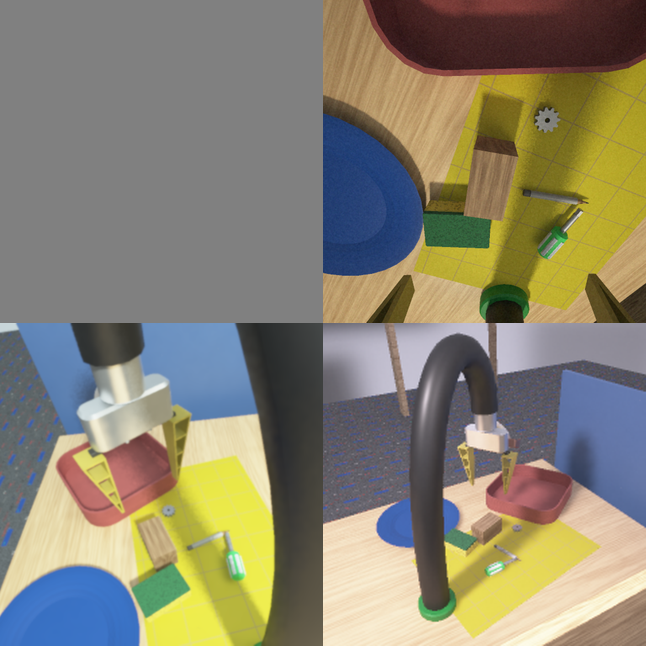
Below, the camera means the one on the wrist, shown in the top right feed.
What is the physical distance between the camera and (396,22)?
202 millimetres

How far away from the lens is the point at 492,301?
0.35m

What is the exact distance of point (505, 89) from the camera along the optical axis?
0.23 m

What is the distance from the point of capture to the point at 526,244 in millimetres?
320

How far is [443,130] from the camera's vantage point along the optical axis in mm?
254

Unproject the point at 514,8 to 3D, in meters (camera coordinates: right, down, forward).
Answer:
(0.030, -0.151, 0.197)

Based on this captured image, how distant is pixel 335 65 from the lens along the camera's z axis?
0.23 meters

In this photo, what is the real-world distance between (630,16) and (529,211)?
254 mm

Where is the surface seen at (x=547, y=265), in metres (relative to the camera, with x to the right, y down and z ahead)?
(0.108, 0.177, 0.337)

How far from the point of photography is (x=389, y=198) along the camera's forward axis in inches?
11.40

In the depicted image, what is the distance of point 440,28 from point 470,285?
388 mm

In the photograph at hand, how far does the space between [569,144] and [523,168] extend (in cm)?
6.6

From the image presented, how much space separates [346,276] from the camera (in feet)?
1.20

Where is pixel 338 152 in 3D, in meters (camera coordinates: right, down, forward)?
(-0.181, -0.011, 0.267)

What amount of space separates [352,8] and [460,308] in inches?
18.74

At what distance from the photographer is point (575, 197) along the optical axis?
0.28m
